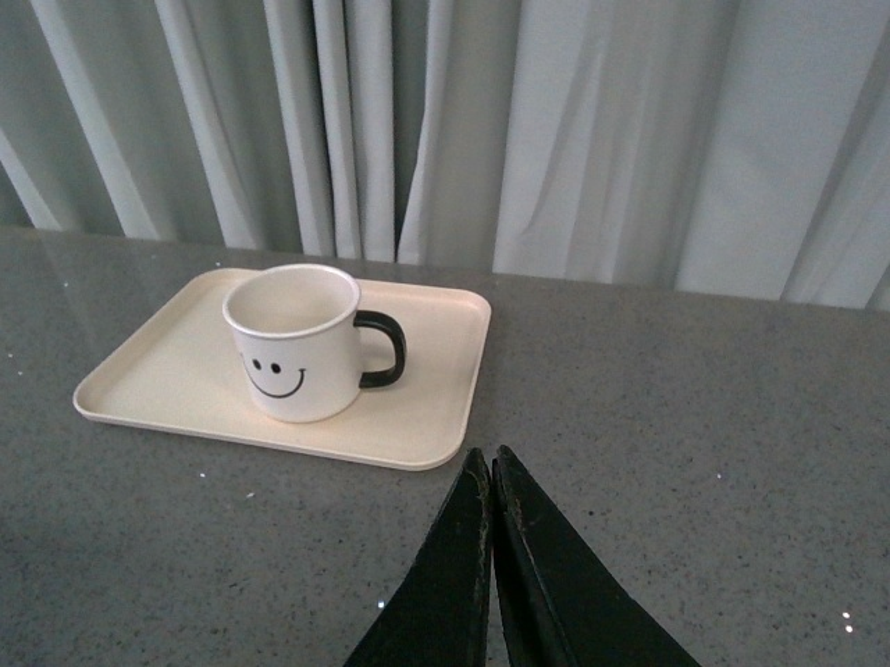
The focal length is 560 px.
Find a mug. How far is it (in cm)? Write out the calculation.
Pixel: (295, 318)
Edges: (293, 264), (342, 409)
Span in pixels = sqrt((342 - 293)^2 + (409 - 264)^2) = 153 px
Physical span ≈ 11.7 cm
Distance = focal length * physical span / span in pixels = 560 * 11.7 / 153 = 42.8 cm
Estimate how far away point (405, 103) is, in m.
0.520
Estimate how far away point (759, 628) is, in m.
0.291
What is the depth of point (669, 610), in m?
0.299
